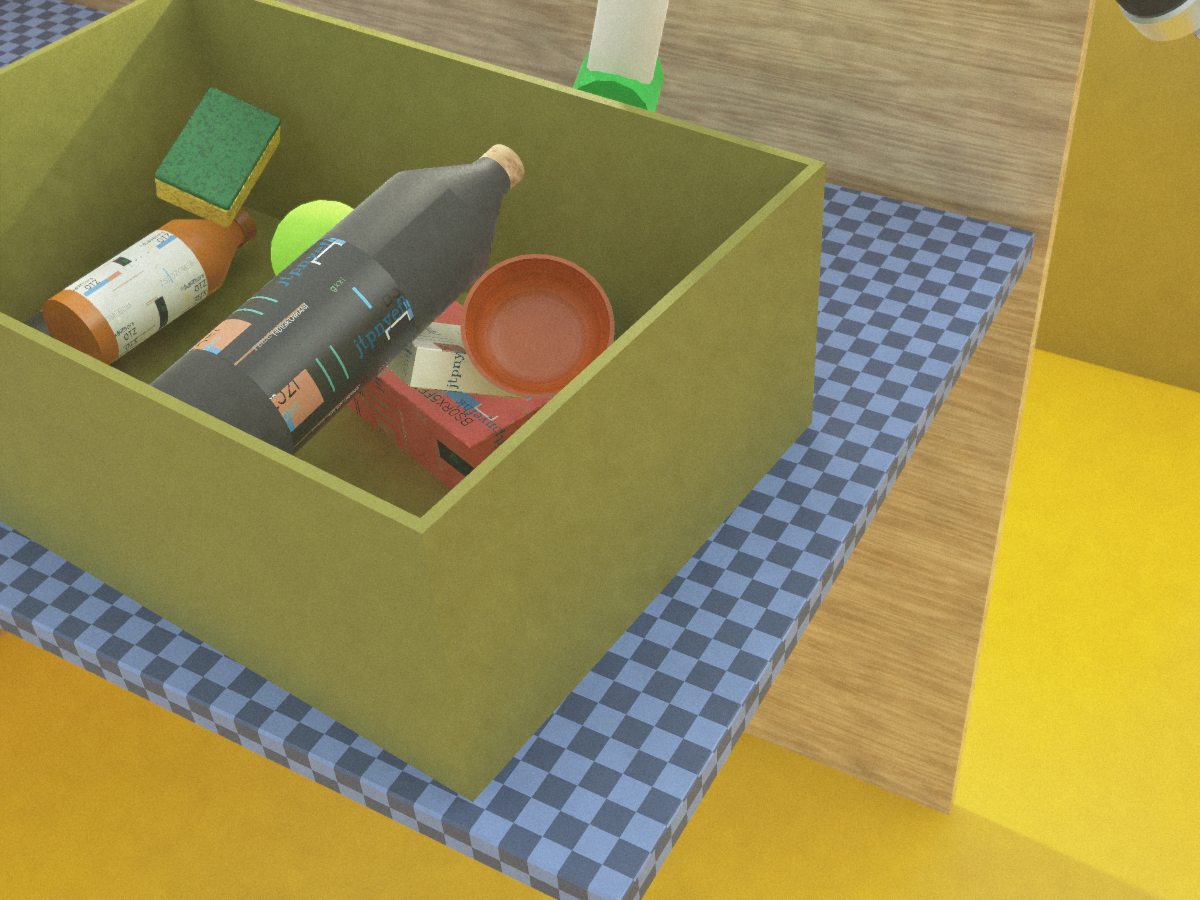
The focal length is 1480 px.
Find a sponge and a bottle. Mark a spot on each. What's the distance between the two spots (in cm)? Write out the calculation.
Sponge: pixel (218, 157), depth ≈ 116.9 cm
Bottle: pixel (145, 286), depth ≈ 111.6 cm
Difference across the image ≈ 11.6 cm
Depth difference = 116.9 - 111.6 = 5.3 cm
Distance = sqrt(difference across the image^2 + depth difference^2) = sqrt(11.6^2 + 5.3^2) = 12.8 cm
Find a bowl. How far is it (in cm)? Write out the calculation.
Pixel: (535, 324)
Edge pixels: (478, 371), (587, 272)
Size in the image = sqrt((587 - 478)^2 + (371 - 272)^2) = 147 px
Real size ≈ 9.7 cm
Distance from the camera = focal length * real size / size in the image = 1480 * 9.7 / 147 = 97.7 cm
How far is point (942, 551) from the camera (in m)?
1.568
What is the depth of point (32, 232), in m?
1.183
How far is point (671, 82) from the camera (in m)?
1.377
